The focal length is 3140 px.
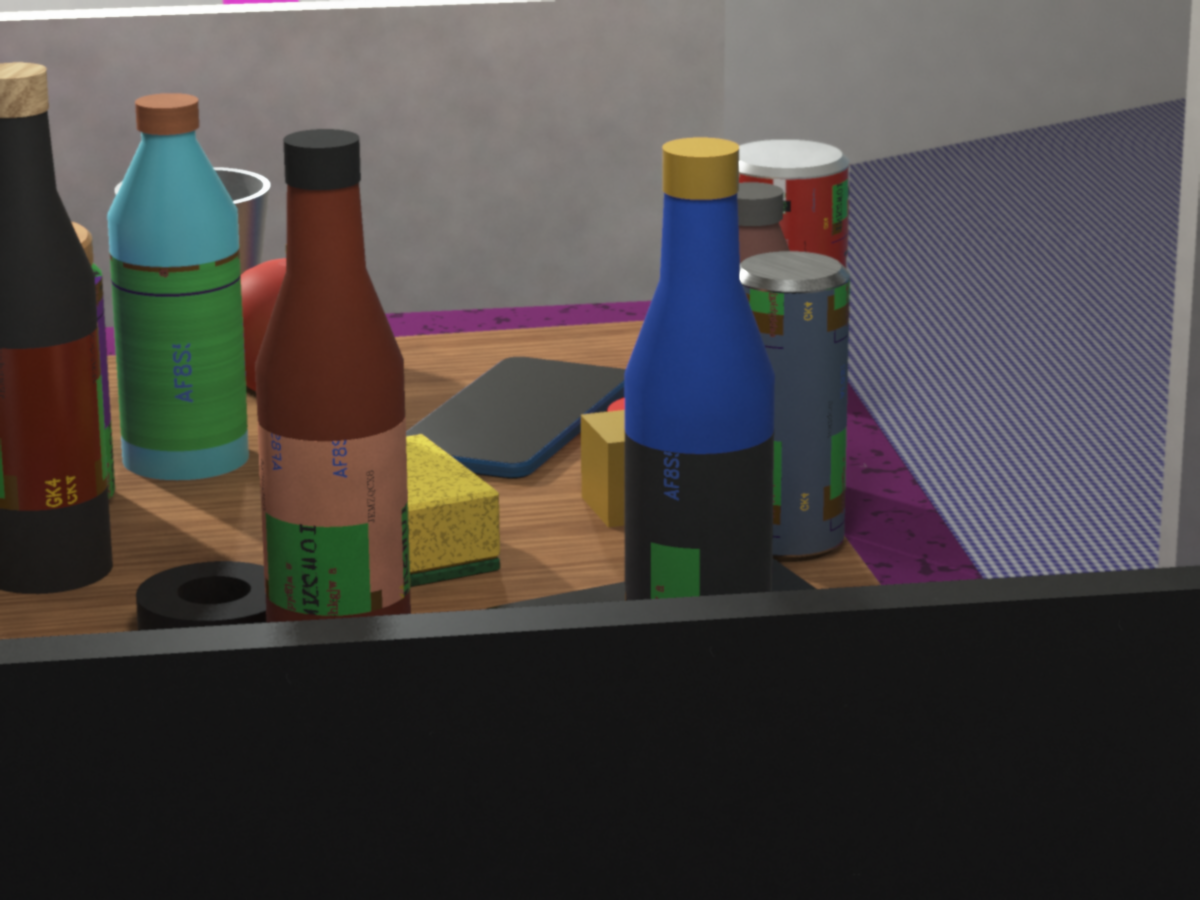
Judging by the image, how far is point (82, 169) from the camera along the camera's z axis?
2.007 metres

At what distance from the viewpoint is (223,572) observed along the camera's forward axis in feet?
4.504

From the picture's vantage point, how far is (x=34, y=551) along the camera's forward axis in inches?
54.84

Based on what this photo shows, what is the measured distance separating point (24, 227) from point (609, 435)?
0.956 feet

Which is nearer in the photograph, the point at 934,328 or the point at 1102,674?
the point at 1102,674

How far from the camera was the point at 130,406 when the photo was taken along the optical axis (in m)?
1.533

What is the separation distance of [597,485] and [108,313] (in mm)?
652

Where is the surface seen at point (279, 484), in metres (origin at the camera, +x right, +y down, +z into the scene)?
(-0.129, 0.014, 1.262)

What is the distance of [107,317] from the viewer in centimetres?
204.2

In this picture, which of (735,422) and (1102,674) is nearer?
(1102,674)

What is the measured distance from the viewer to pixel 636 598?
4.163 feet

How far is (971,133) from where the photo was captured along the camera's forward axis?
565.8 cm

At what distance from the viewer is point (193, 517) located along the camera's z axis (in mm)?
1488

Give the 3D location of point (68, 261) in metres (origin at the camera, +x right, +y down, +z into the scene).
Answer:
(-0.231, -0.082, 1.364)

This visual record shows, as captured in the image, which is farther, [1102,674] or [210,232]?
[210,232]

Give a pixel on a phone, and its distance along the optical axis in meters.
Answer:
[520, 414], 1.599 meters

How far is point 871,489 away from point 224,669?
56.9 centimetres

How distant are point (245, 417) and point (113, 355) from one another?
19.2cm
